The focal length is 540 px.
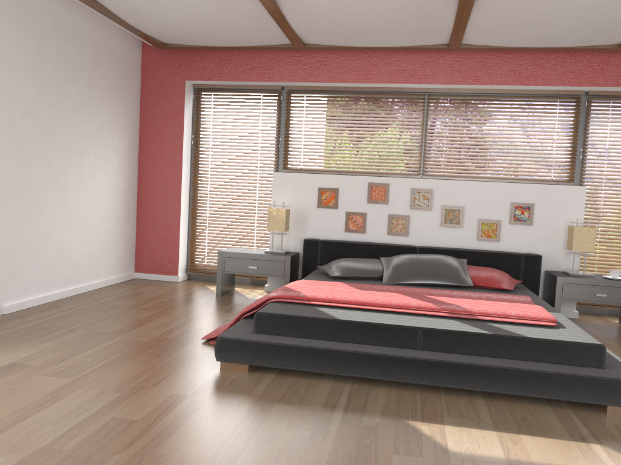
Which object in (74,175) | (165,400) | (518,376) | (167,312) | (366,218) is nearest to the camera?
(165,400)

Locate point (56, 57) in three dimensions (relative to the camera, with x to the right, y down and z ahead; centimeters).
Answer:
(-203, -140, 431)

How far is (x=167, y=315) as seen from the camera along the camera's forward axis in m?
4.17

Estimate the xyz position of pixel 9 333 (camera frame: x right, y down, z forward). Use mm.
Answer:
(-1919, 648, 3428)

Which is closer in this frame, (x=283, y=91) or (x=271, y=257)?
(x=271, y=257)

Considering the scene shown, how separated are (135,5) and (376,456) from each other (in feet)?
12.0

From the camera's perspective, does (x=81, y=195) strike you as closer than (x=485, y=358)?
No

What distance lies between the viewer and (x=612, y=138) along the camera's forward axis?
16.6 feet

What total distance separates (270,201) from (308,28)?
1871 millimetres

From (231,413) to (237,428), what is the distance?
6.2 inches

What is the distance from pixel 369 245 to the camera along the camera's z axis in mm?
5012

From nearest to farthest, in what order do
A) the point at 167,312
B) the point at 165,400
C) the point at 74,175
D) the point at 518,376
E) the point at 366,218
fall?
the point at 165,400 → the point at 518,376 → the point at 167,312 → the point at 74,175 → the point at 366,218

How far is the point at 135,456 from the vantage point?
6.40 ft

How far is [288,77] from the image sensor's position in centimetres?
535

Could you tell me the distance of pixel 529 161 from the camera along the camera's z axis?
521 centimetres

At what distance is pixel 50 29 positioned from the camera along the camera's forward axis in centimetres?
421

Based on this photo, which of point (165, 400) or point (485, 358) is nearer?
point (165, 400)

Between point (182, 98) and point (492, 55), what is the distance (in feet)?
10.1

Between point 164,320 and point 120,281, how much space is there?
170 cm

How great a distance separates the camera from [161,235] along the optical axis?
5.70 m

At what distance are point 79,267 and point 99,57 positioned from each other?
1.92 metres

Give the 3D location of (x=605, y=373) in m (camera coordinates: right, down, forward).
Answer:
(1.45, 0.69, 2.64)

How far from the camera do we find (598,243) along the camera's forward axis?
5096mm
